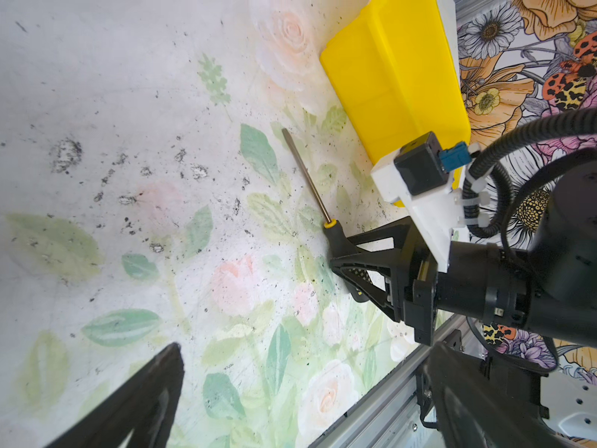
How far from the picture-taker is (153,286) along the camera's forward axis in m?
0.165

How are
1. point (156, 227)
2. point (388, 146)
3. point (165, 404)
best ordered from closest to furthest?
1. point (165, 404)
2. point (156, 227)
3. point (388, 146)

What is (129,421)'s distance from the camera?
6.9cm

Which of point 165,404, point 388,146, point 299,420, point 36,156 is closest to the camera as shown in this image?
point 165,404

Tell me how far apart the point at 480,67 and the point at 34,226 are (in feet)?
2.954

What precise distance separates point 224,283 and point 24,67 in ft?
0.513

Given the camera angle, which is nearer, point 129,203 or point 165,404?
point 165,404

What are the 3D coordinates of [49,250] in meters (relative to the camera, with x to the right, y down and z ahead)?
(-0.128, 0.013, 0.135)

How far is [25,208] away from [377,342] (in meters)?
0.342

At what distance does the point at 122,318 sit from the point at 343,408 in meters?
0.240

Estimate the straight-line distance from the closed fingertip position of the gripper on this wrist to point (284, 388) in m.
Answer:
0.160

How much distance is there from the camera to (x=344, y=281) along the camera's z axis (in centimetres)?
27.2

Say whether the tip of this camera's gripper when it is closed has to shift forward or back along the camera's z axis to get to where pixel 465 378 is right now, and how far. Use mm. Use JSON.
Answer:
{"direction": "back", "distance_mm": 20}

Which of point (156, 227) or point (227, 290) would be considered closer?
point (156, 227)

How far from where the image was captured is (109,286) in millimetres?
150

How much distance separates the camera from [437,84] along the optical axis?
0.366 metres

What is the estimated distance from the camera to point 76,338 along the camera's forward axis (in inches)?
5.56

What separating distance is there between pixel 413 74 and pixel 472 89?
435 mm

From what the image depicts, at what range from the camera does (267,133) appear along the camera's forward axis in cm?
22.4

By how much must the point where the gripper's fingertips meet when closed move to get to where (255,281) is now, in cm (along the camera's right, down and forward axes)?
(-3.9, -0.4, 11.7)

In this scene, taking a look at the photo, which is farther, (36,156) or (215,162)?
(215,162)

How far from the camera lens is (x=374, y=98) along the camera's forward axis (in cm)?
26.4

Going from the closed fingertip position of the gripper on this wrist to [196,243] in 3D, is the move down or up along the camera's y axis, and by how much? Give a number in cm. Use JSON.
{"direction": "up", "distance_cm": 3.5}

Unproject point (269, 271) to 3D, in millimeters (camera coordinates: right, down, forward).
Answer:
(-25, 38, 222)

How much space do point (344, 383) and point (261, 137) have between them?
0.849ft

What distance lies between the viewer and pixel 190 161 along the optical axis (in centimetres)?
18.1

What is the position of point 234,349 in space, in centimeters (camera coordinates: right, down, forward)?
(-4.9, 9.0, 19.9)
